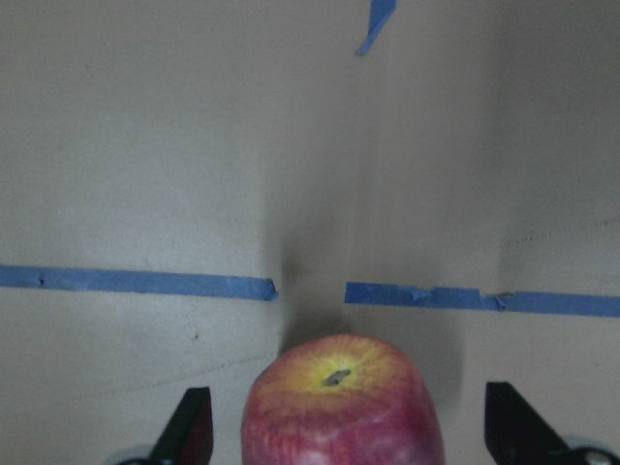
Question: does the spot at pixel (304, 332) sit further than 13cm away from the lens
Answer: yep

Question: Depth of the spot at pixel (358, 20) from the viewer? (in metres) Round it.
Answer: It's about 0.17m away.

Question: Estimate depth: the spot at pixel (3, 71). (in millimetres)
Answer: Roughly 176mm.

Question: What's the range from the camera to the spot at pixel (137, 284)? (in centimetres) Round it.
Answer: Maybe 19cm.

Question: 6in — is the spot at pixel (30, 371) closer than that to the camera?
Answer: nope

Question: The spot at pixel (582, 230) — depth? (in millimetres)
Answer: Looks like 192mm.

